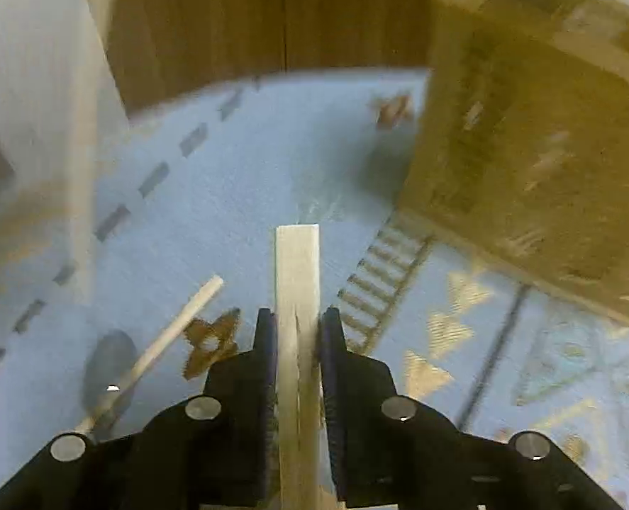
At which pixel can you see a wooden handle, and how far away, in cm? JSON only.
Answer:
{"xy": [153, 355], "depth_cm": 21.4}

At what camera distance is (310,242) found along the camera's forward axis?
0.137 m

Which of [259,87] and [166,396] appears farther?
[259,87]

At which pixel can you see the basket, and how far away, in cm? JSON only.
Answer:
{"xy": [586, 157], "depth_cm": 15.2}

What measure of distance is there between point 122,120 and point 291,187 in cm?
70.2

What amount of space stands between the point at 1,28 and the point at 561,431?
77.7 cm

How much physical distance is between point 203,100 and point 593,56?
274 millimetres

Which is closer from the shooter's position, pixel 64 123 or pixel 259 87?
pixel 259 87

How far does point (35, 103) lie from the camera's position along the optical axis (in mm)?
593

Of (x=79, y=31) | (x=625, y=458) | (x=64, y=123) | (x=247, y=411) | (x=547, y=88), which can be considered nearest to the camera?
(x=247, y=411)

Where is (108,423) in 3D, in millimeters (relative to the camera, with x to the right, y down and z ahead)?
(-104, 88, 194)

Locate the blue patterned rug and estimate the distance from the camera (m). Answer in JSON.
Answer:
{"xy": [188, 185], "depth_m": 0.271}

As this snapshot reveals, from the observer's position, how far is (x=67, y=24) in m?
0.564

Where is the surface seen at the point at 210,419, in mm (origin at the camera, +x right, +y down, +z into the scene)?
(-19, 31, 77)

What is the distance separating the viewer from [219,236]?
0.251 meters

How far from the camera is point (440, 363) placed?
0.211 meters

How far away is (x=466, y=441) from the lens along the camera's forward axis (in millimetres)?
74

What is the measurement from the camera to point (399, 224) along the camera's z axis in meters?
0.254

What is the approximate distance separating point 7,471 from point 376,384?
22.0cm

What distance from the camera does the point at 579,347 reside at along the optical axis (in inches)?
8.27
